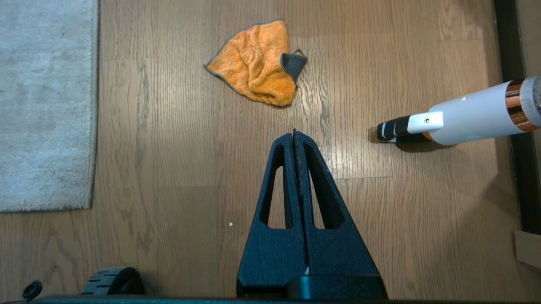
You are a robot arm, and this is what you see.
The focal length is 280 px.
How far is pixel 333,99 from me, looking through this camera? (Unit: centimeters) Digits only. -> 59.9
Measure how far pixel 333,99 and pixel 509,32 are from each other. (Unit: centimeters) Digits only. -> 39.4
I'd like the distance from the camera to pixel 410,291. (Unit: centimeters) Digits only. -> 55.0
